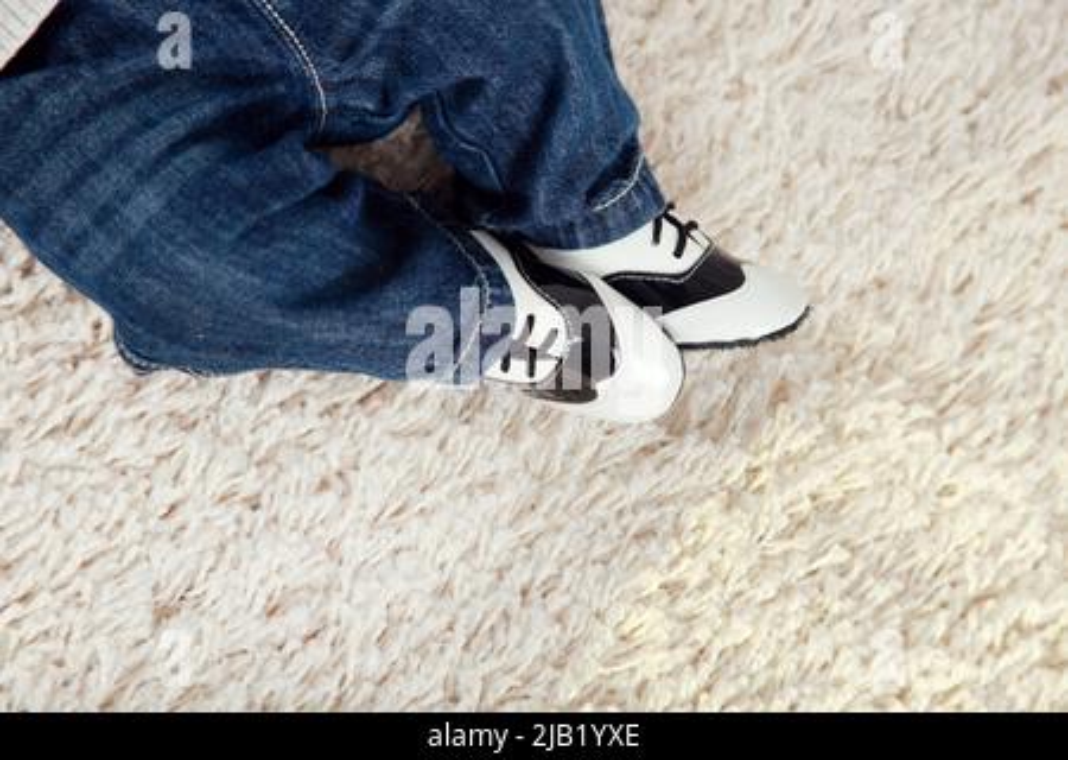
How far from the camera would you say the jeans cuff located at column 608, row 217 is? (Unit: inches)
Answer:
22.2 inches.
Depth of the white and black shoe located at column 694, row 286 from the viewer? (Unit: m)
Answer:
0.590 meters.
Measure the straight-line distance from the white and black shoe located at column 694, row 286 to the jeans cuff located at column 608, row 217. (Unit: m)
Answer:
0.047 meters.
